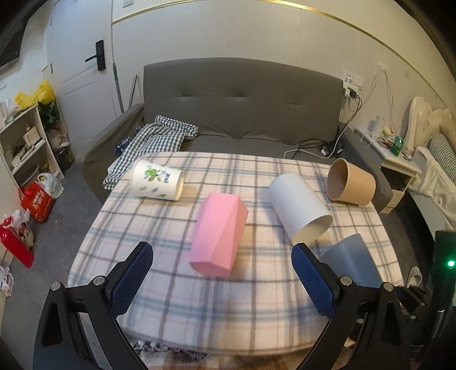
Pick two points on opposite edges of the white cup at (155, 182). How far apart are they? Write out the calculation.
True size: about 5.8 cm
Edges: (152, 198), (160, 164)
Size in the image = sqrt((160 - 152)^2 + (198 - 164)^2) = 35 px
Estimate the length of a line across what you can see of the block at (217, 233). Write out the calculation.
True size: about 5.6 cm
Edges: (195, 228), (240, 240)
Size in the image = sqrt((240 - 195)^2 + (240 - 228)^2) = 47 px
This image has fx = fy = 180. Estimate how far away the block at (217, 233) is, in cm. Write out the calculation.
Distance from the camera = focal length * true size / size in the image = 180 * 5.6 / 47 = 21.4 cm
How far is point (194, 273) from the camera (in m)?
0.21
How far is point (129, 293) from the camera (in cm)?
7.1
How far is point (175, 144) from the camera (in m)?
0.77
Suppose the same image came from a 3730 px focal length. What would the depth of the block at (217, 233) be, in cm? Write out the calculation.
Distance from the camera = focal length * true size / size in the image = 3730 * 5.6 / 47 = 444.4 cm
